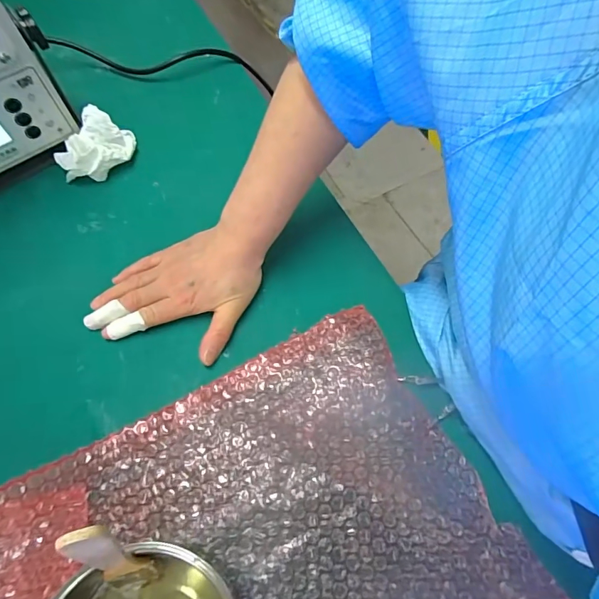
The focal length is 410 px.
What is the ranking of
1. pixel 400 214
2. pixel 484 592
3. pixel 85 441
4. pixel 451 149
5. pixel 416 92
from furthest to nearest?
pixel 400 214 → pixel 85 441 → pixel 484 592 → pixel 416 92 → pixel 451 149

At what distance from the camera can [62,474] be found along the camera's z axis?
0.310m

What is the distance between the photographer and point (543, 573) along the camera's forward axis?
0.991 ft

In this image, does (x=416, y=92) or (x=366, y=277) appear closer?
(x=416, y=92)

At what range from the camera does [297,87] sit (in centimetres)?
30.2

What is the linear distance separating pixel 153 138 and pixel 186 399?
308 millimetres

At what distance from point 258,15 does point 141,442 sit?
7.468 feet

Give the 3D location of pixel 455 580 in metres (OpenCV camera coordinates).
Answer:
(0.113, 0.204, 0.298)

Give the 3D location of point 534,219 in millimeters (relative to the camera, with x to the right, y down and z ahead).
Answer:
(102, -35, 178)

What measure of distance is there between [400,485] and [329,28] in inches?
12.83

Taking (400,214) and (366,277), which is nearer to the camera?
(366,277)

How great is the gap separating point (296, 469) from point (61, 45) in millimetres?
569

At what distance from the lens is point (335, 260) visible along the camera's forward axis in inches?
16.22

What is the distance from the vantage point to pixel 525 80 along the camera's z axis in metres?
0.173

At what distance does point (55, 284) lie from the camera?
0.400m

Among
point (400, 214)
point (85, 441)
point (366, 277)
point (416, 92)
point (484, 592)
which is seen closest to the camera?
point (416, 92)

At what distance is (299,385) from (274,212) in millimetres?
148

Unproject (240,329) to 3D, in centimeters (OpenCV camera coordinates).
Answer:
(-5.4, 2.7, 38.1)

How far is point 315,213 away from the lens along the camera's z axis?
16.37 inches

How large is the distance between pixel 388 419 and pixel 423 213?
1.284 m

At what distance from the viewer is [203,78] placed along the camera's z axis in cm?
50.9

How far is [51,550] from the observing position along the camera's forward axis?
28.8 centimetres

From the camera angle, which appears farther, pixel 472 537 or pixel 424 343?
pixel 424 343
